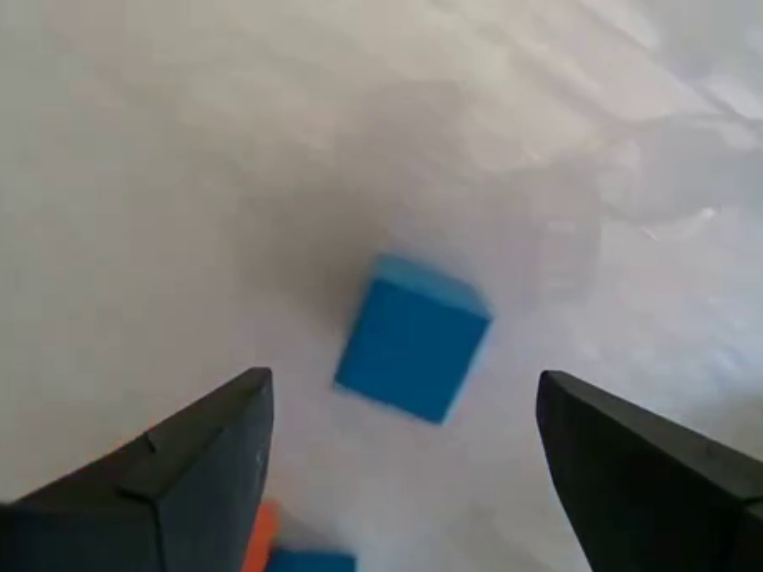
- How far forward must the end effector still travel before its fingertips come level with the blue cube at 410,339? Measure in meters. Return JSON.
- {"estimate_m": 0.036}
